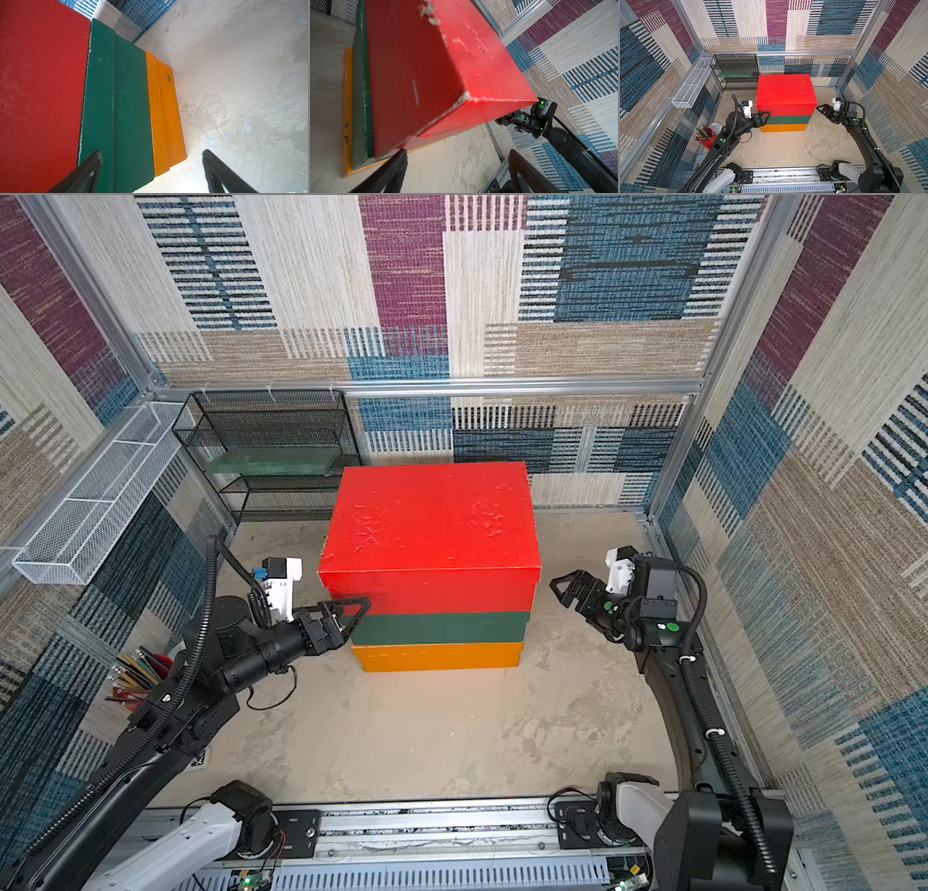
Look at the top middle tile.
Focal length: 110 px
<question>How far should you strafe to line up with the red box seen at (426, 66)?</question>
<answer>Looks like 0.8 inches to the left.</answer>
